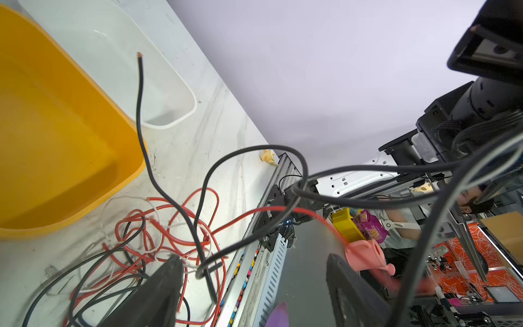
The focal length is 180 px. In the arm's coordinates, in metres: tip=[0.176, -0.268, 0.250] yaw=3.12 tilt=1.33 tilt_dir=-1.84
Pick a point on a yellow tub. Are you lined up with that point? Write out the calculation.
Yellow tub: at (71, 154)
Where the gripper would land, going straight down: (255, 267)
Offset right in the picture ≈ -0.123 m
Offset up in the picture ≈ 0.150 m
Picture right, in the arm's axes = (cos(yaw), sin(yaw)) = (cos(3.12), sin(3.12)) = (-1.000, 0.022)
Picture up, in the arm's axes = (-sin(yaw), cos(yaw)) = (-0.022, -1.000)
Move = offset right · picture right + offset up · picture up = -0.123 · (-1.000, 0.022) + 0.150 · (-0.022, -1.000) = (0.120, -0.153) m
Target = tip + move = (0.176, -0.268) + (0.120, -0.153) = (0.296, -0.421) m
Distance to move = √(0.120² + (-0.153)²) = 0.194 m
Lined up (within 0.02 m)? 0.194 ≥ 0.02, so no
